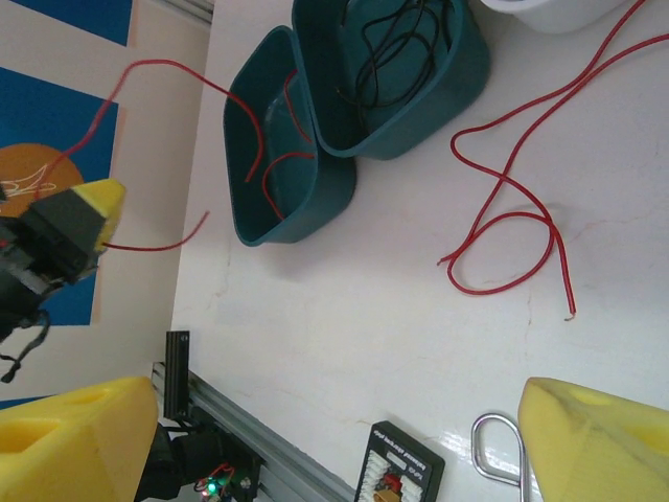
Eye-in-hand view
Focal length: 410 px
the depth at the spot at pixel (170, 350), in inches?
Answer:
28.1
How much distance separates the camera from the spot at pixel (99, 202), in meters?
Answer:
0.341
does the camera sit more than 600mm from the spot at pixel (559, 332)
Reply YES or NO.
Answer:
NO.
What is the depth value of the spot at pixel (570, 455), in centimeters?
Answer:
7.5
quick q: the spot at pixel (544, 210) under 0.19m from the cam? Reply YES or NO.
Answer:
NO.
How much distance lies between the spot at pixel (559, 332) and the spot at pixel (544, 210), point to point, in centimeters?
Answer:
8.4
